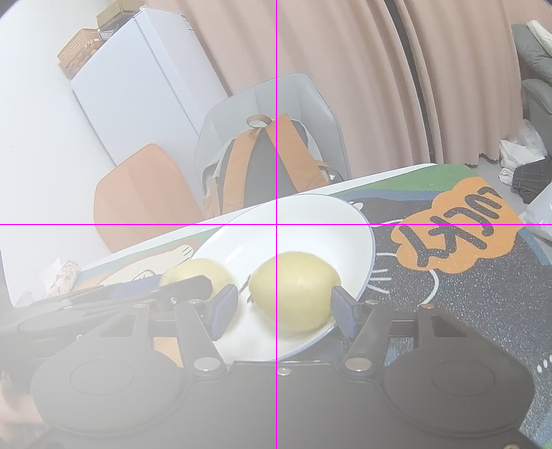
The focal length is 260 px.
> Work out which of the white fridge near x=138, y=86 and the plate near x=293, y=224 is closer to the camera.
the plate
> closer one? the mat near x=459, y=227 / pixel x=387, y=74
the mat near x=459, y=227
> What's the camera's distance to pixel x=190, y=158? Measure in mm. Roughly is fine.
around 1003mm
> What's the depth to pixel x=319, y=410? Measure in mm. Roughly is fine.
around 43mm
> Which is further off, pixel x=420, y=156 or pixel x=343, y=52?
pixel x=420, y=156
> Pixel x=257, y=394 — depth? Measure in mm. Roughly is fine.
around 47mm
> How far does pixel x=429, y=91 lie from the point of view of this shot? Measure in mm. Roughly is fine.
around 1067mm
